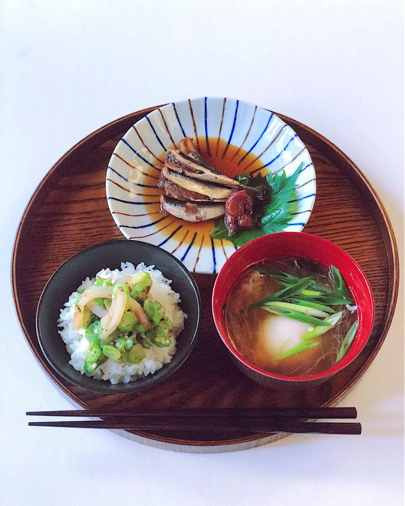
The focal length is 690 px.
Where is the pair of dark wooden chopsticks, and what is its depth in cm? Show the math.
Position in the image: (211, 420)
Endpoints: (28, 414), (360, 425)
Span in pixels = √((360 − 28)² + (425 − 414)²) = 332 px
Actual span ≈ 22.4 cm
Depth = focal length × actual span ÷ span in pixels = 690 × 22.4 ÷ 332 = 46.6 cm
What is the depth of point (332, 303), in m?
0.48
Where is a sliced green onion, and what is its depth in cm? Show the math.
Position in the image: (293, 315)
Endpoints: (262, 306), (323, 321)
Span in pixels = √((323 − 262)² + (321 − 306)²) = 63 px
Actual span ≈ 4.4 cm
Depth = focal length × actual span ÷ span in pixels = 690 × 4.4 ÷ 63 = 48.2 cm
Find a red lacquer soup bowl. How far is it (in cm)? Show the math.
Position in the image: (295, 251)
Endpoints: (218, 274), (373, 319)
Span in pixels = √((373 − 218)² + (319 − 274)²) = 161 px
Actual span ≈ 11.0 cm
Depth = focal length × actual span ÷ span in pixels = 690 × 11.0 ÷ 161 = 47.1 cm
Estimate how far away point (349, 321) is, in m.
0.48
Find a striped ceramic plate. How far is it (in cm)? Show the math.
Position in the image: (223, 150)
Endpoints: (109, 204), (298, 137)
Span in pixels = √((298 − 109)² + (204 − 137)²) = 201 px
Actual span ≈ 16.8 cm
Depth = focal length × actual span ÷ span in pixels = 690 × 16.8 ÷ 201 = 57.7 cm
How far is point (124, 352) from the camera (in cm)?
46.6
